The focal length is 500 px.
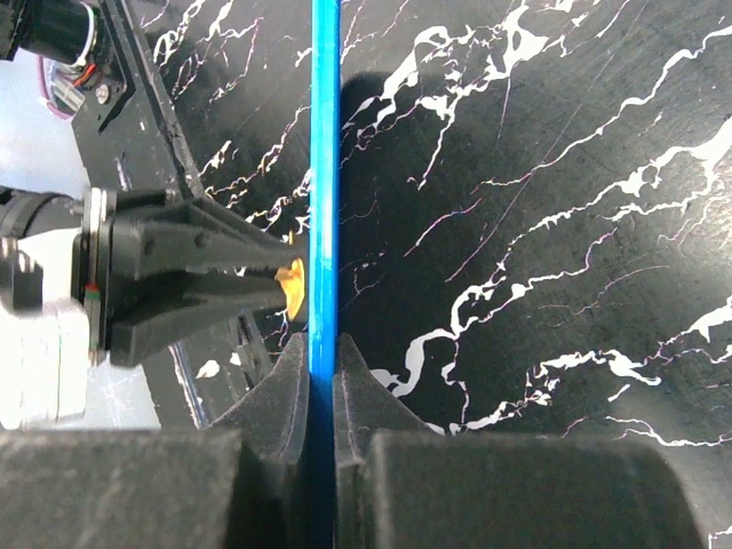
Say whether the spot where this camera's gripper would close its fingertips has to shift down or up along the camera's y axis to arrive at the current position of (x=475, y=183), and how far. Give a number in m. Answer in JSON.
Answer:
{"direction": "up", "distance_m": 0.067}

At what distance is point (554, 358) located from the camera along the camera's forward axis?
245 mm

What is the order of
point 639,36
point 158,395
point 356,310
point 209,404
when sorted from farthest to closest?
point 158,395 > point 209,404 > point 356,310 > point 639,36

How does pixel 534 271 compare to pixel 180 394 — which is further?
pixel 180 394

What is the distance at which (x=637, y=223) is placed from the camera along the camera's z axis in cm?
22.7

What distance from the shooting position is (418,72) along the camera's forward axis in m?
0.289

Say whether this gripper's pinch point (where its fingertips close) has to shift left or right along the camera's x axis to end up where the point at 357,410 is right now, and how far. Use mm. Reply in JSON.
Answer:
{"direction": "right", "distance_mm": 17}

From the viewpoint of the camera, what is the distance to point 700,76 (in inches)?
8.47

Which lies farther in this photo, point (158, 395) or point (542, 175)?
point (158, 395)

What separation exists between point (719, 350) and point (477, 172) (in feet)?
0.437

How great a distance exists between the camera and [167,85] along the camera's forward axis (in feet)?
1.399

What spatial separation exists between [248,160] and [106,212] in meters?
0.177

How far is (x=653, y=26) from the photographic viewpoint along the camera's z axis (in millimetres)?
225

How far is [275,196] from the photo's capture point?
350 millimetres

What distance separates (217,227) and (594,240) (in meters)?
0.190

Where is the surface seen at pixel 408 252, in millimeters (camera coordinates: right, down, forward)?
(24, -13, 290)

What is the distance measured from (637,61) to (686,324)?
0.117 m

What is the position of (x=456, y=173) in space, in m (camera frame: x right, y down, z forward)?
(0.049, -0.055, 0.274)

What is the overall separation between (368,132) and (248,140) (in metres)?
0.108

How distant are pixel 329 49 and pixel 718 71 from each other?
17.9cm

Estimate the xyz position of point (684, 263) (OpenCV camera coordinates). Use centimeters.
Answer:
(13.3, -0.5, 21.7)

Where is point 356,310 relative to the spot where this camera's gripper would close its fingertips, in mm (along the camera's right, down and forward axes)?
(12, 3, 161)

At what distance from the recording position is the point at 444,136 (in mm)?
279

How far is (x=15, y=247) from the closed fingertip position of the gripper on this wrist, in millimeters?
98

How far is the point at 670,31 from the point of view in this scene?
22.1 centimetres

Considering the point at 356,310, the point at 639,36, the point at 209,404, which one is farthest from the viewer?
the point at 209,404

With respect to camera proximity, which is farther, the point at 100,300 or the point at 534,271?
the point at 534,271
